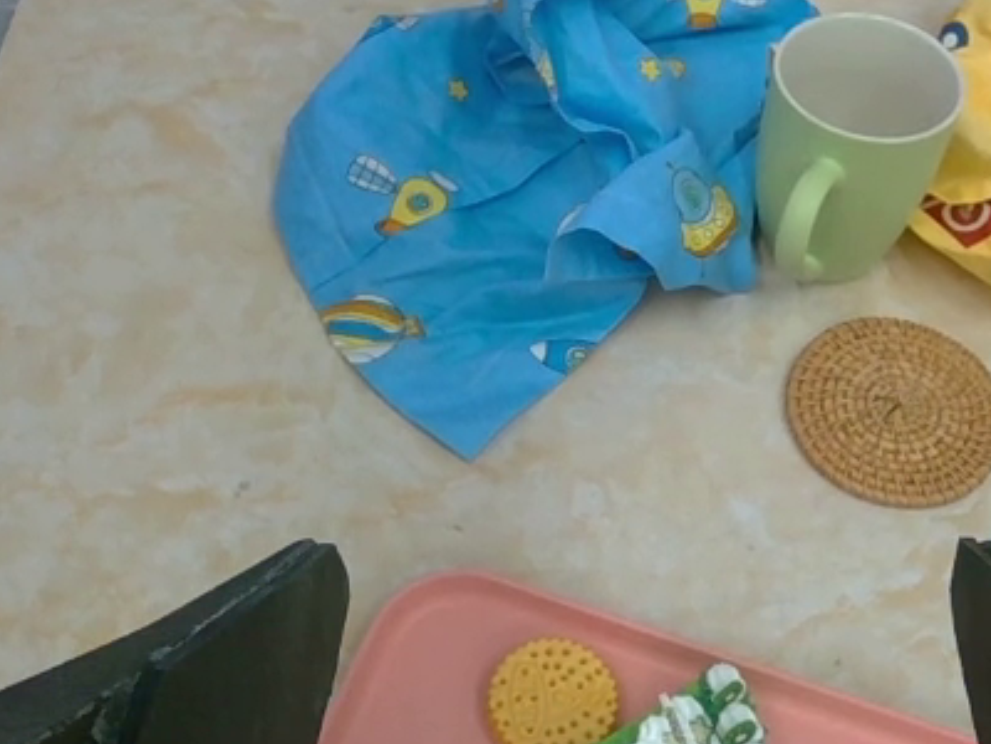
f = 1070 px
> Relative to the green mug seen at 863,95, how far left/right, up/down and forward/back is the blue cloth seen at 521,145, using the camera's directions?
159 millimeters to the left, 11 millimeters down, 45 millimeters forward.
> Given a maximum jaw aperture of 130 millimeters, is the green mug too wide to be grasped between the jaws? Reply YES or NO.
NO.
